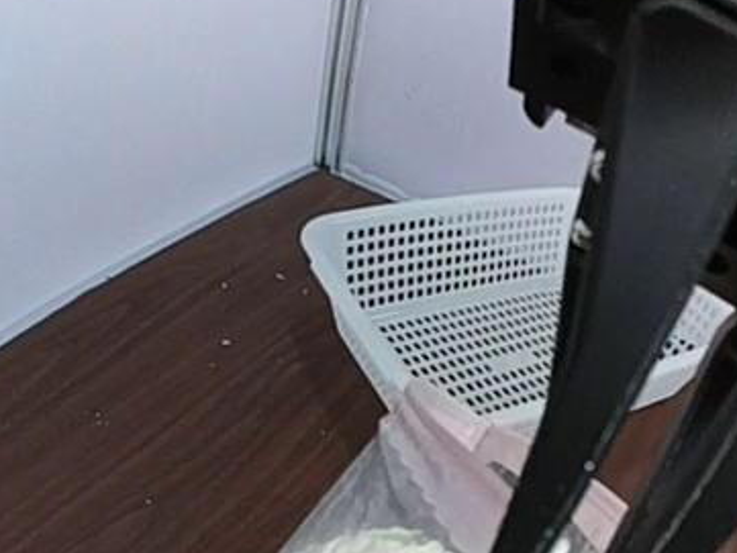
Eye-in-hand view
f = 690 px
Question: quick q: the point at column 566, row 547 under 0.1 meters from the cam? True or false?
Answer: true

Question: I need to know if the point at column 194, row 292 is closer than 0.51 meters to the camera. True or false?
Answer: false

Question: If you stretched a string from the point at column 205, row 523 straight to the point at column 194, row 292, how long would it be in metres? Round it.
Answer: 0.27

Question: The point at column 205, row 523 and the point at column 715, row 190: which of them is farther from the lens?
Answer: point at column 205, row 523

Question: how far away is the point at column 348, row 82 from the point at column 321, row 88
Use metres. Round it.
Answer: 0.04

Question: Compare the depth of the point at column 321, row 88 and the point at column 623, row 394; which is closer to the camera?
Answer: point at column 623, row 394

